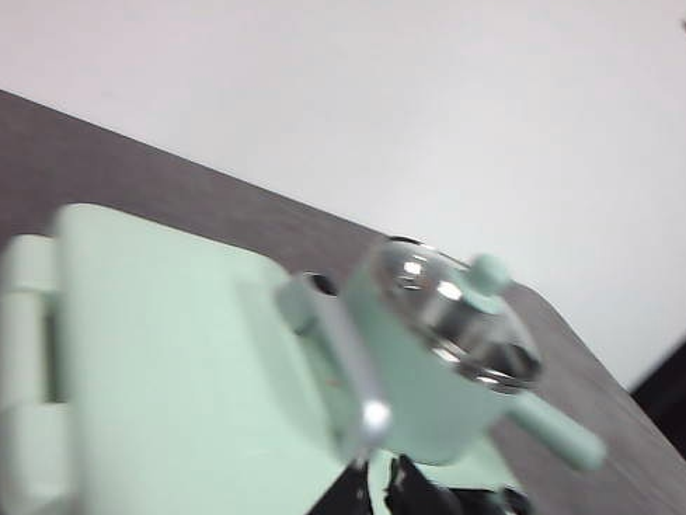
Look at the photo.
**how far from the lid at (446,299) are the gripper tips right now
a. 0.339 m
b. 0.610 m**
a

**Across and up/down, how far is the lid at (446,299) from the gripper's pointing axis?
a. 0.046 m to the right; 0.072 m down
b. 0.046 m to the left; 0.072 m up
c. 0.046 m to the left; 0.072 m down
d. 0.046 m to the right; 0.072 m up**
a

